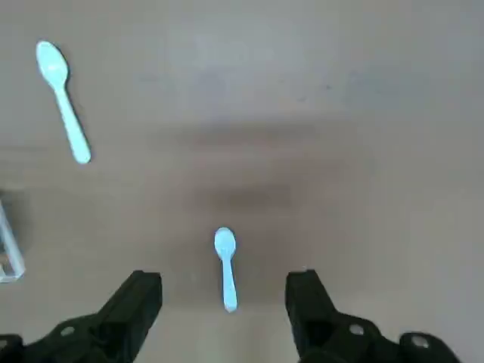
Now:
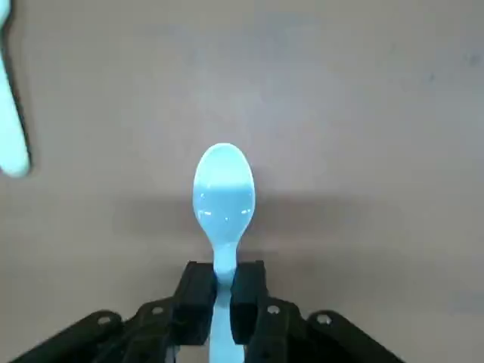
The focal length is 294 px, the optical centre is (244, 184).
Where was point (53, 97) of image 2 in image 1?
[98, 118]
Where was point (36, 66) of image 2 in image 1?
[87, 101]
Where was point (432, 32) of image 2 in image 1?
[303, 71]
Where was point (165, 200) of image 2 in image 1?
[166, 169]
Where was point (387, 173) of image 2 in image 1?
[282, 149]
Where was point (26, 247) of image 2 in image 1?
[96, 198]
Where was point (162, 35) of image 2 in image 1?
[154, 80]
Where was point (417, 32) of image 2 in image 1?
[295, 71]
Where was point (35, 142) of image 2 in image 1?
[92, 143]
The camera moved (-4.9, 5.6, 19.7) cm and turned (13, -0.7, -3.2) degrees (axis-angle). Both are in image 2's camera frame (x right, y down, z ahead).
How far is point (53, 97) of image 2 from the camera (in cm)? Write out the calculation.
Match in image 1: (98, 118)
Lens distortion: small
Without the rotation = (98, 118) rotated by (-13, 0.7, 3.2) degrees = (108, 178)
Disparity in y = 178 - 97 = 81 px
Pixels from centre = 178 - 184 = -6 px
Depth = (focal length · move down - pixels from centre · move ahead) / disparity = (294 · 5.6 - (-6) · 19.7) / 81 = (1646.4 - (-118.2)) / 81 = 1764.6 / 81 = 21.8 cm
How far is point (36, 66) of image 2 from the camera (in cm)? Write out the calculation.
Match in image 1: (87, 101)
Lens distortion: small
Without the rotation = (87, 101) rotated by (-13, 0.7, 3.2) degrees = (100, 162)
Disparity in y = 162 - 66 = 96 px
Pixels from centre = 162 - 184 = -22 px
Depth = (focal length · move down - pixels from centre · move ahead) / disparity = (294 · 5.6 - (-22) · 19.7) / 96 = (1646.4 - (-433.4)) / 96 = 2079.8 / 96 = 21.7 cm
